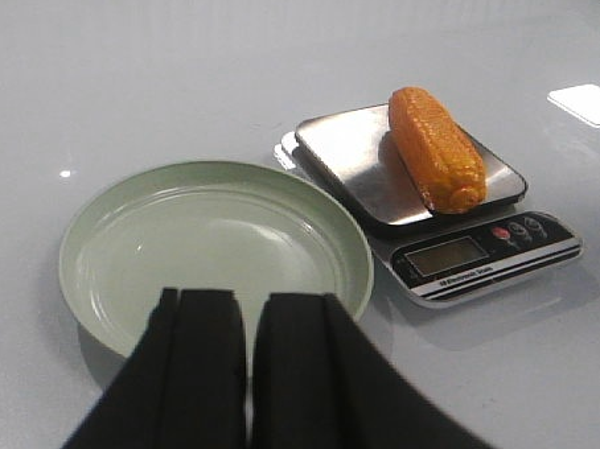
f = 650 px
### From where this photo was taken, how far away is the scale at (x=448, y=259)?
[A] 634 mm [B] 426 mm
[B] 426 mm

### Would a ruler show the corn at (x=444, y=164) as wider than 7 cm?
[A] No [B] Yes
[A] No

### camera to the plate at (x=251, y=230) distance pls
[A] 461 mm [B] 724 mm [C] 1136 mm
[A] 461 mm

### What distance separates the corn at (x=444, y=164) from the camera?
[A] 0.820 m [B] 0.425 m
[B] 0.425 m

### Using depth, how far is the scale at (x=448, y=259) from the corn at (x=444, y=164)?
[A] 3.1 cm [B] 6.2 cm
[B] 6.2 cm

